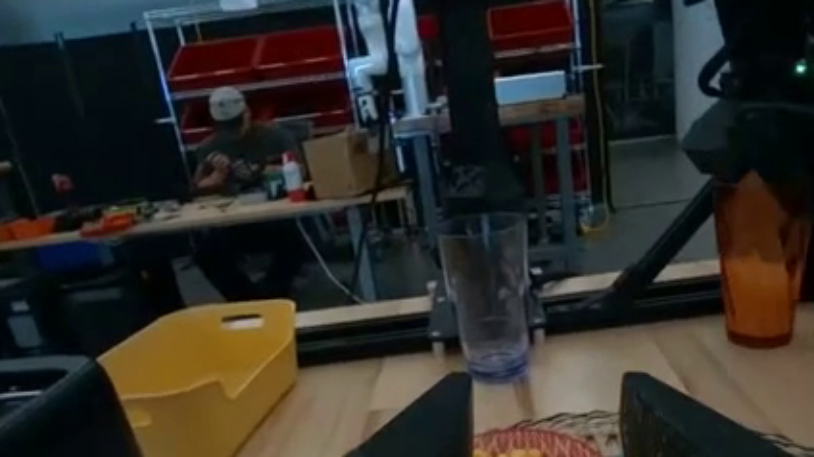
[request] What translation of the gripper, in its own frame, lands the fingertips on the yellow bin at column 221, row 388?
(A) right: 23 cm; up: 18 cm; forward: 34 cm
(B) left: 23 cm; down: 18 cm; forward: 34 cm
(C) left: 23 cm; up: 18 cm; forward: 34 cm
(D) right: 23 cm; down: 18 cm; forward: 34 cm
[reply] (B) left: 23 cm; down: 18 cm; forward: 34 cm
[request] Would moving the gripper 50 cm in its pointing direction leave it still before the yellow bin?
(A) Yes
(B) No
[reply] (B) No
